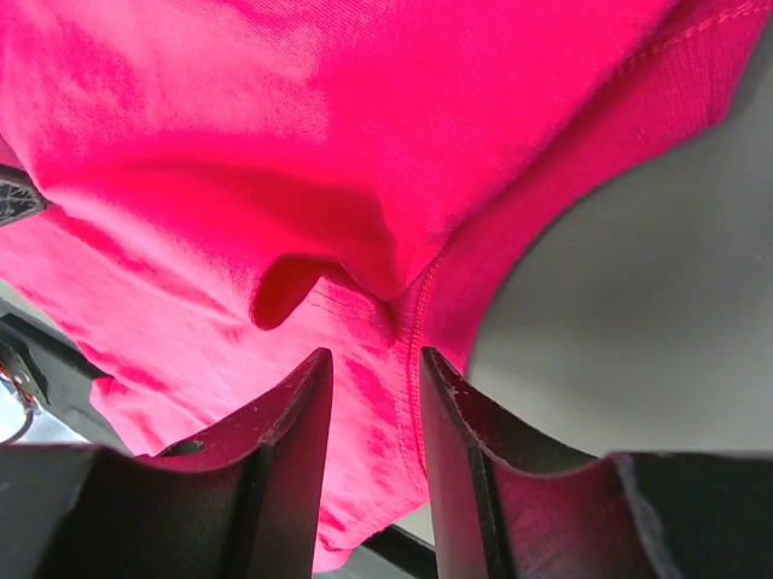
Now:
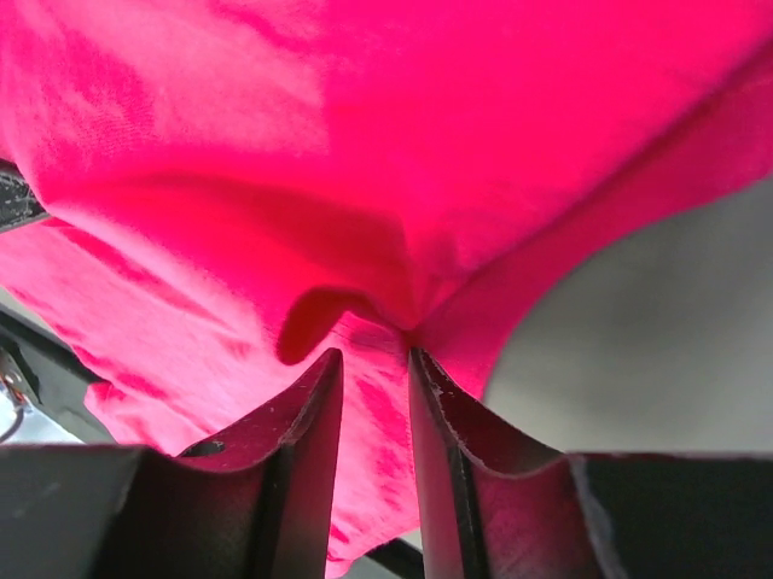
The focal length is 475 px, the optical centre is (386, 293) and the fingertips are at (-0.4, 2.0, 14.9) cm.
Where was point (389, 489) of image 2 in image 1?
[380, 470]
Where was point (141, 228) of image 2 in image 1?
[131, 207]
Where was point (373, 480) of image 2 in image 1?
[365, 462]
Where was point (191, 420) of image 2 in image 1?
[191, 412]
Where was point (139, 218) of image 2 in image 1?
[130, 198]
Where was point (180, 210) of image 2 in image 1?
[166, 189]
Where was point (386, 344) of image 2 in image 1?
[367, 315]
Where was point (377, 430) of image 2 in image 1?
[367, 409]
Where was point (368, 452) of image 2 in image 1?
[359, 433]
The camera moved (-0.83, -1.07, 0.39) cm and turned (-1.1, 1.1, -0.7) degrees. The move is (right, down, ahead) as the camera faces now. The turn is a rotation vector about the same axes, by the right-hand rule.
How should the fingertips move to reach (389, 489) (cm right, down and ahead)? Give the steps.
In image 1: (380, 470)
Lens distortion: small
Without the rotation = (380, 470) rotated by (1.1, -1.1, 0.7) degrees = (369, 460)
Shift in y = 460 - 489 = -29 px
Pixels from centre = 460 - 293 = 167 px
Depth = (focal length * move down - pixels from centre * move ahead) / shift = (475 * (-1.07) - 167 * 0.39) / (-29) = (-508.25 - 65.13) / (-29) = -573.38 / (-29) = 19.8 cm
Right of the camera = (x - centre x) * depth / focal length = (389 - 386) * 19.8 / 475 = 0.1 cm
Down from the camera = (y - centre y) * depth / focal length = (489 - 293) * 19.8 / 475 = 8.2 cm
Offset = (right, down, depth) - fingertips = (0.1, 8.2, 19.8) - (-0.4, 2.0, 14.9) = (0.5, 6.2, 4.9) cm
Between the fingers? no
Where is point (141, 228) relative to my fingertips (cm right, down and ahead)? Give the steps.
In image 1: (131, 207)
Lens distortion: small
Without the rotation = (131, 207) rotated by (1.1, -1.1, 0.7) degrees = (119, 193)
Shift in y = 193 - 228 = -35 px
Pixels from centre = 193 - 293 = -100 px
Depth = (focal length * move down - pixels from centre * move ahead) / shift = (475 * (-1.07) - (-100) * 0.39) / (-35) = (-508.25 - (-39)) / (-35) = -469.25 / (-35) = 13.4 cm
Right of the camera = (x - centre x) * depth / focal length = (141 - 386) * 13.4 / 475 = -6.9 cm
Down from the camera = (y - centre y) * depth / focal length = (228 - 293) * 13.4 / 475 = -1.8 cm
Offset = (right, down, depth) - fingertips = (-6.9, -1.8, 13.4) - (-0.4, 2.0, 14.9) = (-6.5, -3.8, -1.5) cm
Between the fingers? no
